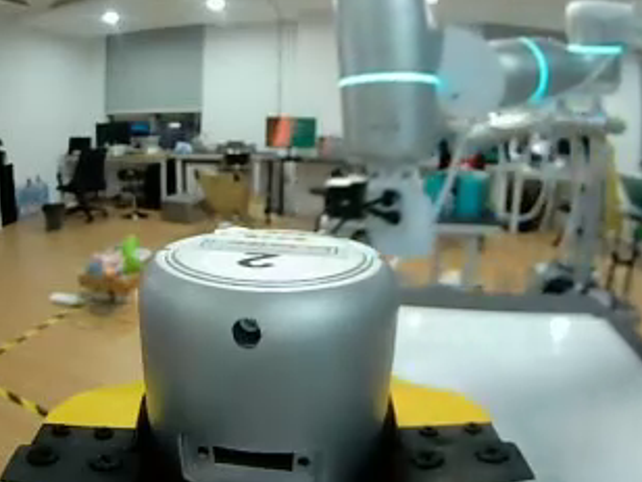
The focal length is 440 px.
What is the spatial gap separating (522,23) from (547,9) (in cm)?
63.8

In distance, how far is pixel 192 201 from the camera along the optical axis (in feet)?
15.389

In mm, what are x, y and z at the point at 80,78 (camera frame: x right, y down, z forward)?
(-3255, -2172, 5065)

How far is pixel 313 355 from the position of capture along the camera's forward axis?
72 mm

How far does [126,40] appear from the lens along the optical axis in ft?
16.929

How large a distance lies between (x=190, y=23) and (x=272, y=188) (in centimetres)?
245.3

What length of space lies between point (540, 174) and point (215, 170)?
3634mm

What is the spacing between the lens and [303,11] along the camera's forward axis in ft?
15.422

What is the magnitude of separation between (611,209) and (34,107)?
5.963m

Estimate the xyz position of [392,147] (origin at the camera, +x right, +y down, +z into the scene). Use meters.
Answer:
(0.068, -0.086, 0.401)

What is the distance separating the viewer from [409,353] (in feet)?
2.033

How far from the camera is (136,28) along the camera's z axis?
16.372 feet

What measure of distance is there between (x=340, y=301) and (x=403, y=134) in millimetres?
349

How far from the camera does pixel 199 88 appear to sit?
5.212 meters

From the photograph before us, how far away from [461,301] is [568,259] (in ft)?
5.915

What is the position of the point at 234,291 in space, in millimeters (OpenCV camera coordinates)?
(-14, 8, 71)

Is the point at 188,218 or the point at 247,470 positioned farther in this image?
the point at 188,218

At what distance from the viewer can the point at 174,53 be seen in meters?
5.137

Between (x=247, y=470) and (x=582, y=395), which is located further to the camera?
(x=582, y=395)

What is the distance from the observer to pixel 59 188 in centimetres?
446.9

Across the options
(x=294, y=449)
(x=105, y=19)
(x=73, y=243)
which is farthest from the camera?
(x=105, y=19)

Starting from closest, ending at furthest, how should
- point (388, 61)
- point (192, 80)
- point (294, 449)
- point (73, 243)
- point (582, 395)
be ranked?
1. point (294, 449)
2. point (388, 61)
3. point (582, 395)
4. point (73, 243)
5. point (192, 80)

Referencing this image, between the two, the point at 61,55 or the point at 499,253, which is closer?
the point at 499,253
